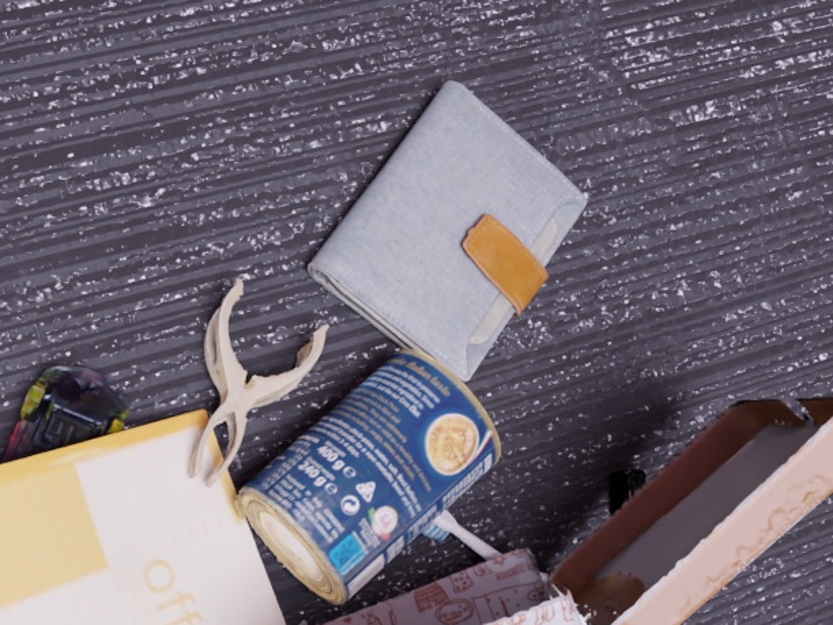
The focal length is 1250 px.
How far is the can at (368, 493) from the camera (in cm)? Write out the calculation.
Edges: (283, 566), (477, 398)
Real size ~ 12.5 cm
Apparent size = sqrt((477 - 283)**2 + (566 - 398)**2) = 257 px
Distance = focal length * real size / apparent size = 1250 * 12.5 / 257 = 60.8 cm
